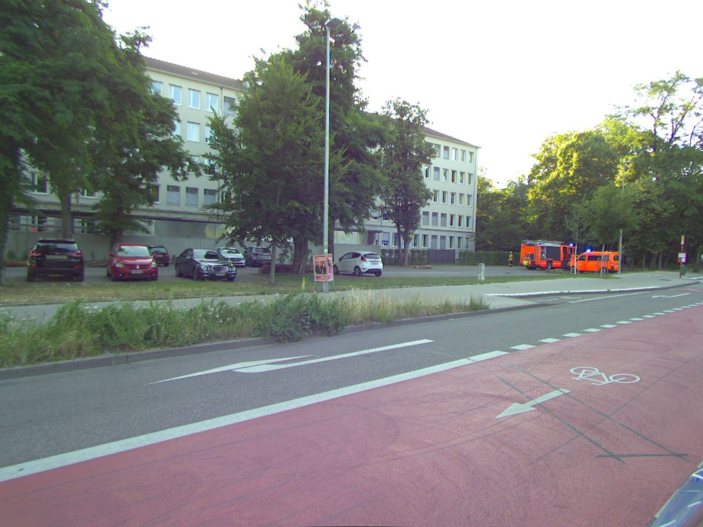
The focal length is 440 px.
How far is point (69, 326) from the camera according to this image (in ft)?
22.1

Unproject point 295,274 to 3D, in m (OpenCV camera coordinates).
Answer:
(-3.09, 0.59, 24.31)

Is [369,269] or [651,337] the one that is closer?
[651,337]

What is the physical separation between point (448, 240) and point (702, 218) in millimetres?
29739

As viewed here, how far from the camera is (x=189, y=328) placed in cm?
753

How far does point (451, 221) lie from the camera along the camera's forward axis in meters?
65.3

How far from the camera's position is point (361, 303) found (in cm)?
993

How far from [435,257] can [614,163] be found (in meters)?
27.7

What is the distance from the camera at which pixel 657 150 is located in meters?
45.1

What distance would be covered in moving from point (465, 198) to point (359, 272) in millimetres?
45435

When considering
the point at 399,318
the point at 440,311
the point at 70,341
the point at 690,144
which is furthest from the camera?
the point at 690,144

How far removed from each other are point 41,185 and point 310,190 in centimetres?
891

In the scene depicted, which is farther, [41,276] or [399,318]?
[41,276]

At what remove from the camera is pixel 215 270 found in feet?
63.4

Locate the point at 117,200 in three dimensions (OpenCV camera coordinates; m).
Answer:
(-16.05, -4.17, 30.12)

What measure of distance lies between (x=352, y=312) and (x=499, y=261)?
5145 cm

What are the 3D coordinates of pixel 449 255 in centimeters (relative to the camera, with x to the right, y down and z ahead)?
(1183, -89, 5251)

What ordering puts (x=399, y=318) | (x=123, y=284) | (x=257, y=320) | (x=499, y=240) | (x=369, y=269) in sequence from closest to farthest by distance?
(x=257, y=320) < (x=399, y=318) < (x=123, y=284) < (x=369, y=269) < (x=499, y=240)

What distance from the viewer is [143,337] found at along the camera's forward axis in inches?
278

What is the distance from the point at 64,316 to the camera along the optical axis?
6.48 metres

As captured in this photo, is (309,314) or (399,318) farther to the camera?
(399,318)

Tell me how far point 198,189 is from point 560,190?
46424 millimetres

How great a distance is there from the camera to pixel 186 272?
820 inches
